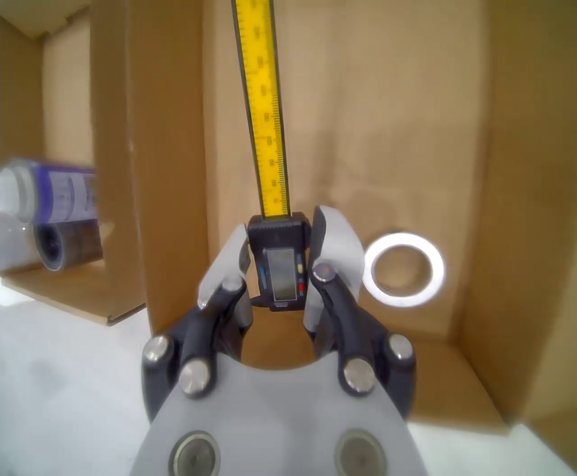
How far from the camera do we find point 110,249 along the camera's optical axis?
0.157 meters

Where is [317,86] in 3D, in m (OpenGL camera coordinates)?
(0.025, 0.100, -0.149)

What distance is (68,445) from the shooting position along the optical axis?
1.381ft

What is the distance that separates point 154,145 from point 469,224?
210mm

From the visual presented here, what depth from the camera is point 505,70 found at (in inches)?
4.02

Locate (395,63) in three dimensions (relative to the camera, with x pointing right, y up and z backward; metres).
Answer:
(0.073, 0.105, -0.131)

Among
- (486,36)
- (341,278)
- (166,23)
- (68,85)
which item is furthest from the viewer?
(68,85)

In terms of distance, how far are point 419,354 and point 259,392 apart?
13.3 centimetres

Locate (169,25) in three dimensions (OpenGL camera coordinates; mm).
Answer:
(-77, 141, -141)

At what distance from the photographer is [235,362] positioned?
0.063 m

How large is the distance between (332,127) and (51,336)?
0.512 m

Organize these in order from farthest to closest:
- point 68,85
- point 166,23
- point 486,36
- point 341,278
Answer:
point 68,85 → point 166,23 → point 486,36 → point 341,278

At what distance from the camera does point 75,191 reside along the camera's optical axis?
0.146 metres

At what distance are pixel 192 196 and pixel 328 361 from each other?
0.509 feet

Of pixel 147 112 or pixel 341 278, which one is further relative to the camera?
pixel 147 112

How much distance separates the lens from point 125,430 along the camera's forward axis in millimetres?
306

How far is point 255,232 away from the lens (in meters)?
0.117

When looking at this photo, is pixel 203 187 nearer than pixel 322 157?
No

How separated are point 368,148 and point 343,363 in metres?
0.133

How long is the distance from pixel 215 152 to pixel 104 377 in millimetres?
357

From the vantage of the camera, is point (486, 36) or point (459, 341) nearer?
point (486, 36)

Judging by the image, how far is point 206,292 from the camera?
0.277 feet

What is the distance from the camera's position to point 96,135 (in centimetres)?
14.7
